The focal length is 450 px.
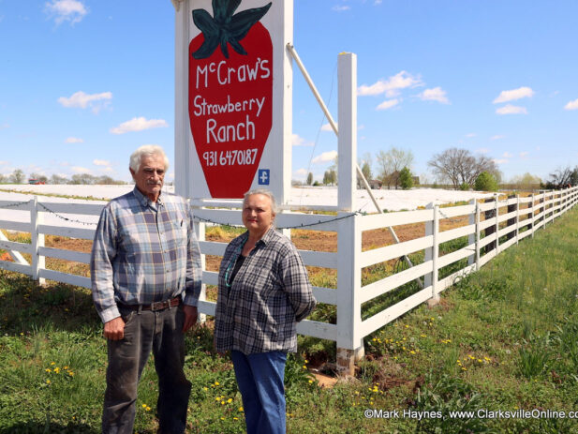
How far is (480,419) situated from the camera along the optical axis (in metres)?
3.18

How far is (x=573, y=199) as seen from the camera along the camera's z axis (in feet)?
91.6

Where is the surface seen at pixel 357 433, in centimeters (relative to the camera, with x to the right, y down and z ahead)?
(47, 150, 315)

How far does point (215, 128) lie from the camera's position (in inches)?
203

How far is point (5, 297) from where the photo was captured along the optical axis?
6.40m

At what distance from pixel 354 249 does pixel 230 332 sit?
169cm

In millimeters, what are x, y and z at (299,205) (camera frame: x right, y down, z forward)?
(102, -112, 4499)

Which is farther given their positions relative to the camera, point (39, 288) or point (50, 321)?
point (39, 288)

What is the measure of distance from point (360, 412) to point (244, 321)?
142 cm

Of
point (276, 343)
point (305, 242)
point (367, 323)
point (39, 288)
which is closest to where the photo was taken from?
point (276, 343)

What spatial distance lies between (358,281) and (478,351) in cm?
156

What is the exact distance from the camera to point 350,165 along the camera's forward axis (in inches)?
165

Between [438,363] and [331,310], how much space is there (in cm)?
134

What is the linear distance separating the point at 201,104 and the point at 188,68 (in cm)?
53

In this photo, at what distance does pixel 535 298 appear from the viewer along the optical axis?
20.1 ft

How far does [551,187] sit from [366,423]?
79.8 m

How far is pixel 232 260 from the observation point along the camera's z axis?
2.75 metres

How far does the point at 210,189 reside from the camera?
5.26 meters

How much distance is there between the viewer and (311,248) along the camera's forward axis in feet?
34.2

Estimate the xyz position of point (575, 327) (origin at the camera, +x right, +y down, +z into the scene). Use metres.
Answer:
(3.03, 1.17, 4.84)

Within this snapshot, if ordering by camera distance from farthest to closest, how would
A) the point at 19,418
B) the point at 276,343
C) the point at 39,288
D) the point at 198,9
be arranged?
the point at 39,288, the point at 198,9, the point at 19,418, the point at 276,343

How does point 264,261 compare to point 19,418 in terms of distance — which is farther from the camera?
point 19,418

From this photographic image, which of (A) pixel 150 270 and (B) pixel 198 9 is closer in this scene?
(A) pixel 150 270
